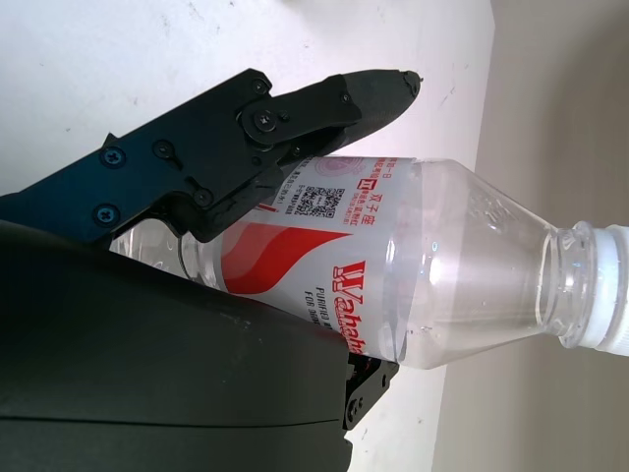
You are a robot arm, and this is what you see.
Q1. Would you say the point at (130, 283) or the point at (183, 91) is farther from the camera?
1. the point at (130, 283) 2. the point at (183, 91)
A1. 2

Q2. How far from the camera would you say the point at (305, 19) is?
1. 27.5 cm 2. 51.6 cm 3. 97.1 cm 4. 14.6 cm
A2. 1

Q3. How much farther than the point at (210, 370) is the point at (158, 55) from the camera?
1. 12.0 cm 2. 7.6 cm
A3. 1

